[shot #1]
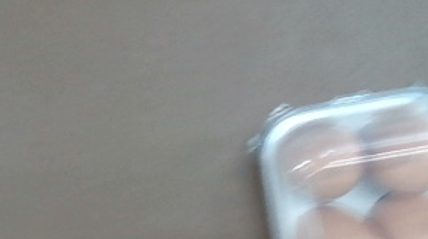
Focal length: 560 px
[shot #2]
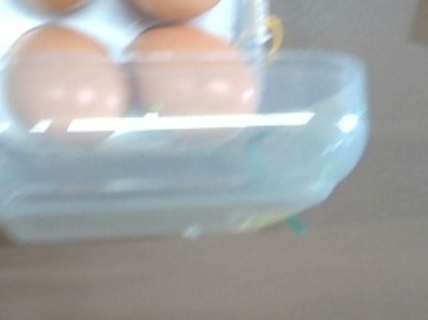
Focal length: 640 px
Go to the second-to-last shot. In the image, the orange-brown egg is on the right.
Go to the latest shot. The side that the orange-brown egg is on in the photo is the left.
